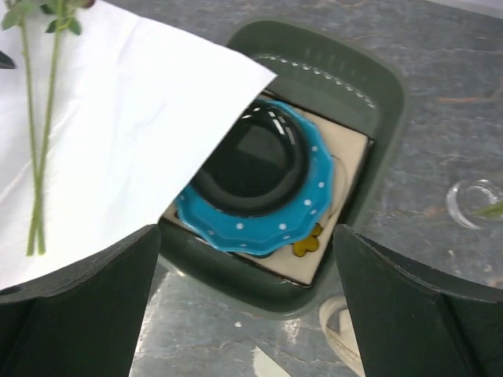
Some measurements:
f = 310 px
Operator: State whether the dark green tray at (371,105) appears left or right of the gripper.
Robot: Right.
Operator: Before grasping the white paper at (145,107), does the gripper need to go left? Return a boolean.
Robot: True
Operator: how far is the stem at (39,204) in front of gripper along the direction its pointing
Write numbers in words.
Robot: One hundred seventy-seven millimetres.
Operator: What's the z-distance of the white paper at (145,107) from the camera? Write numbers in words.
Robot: Four hundred millimetres.
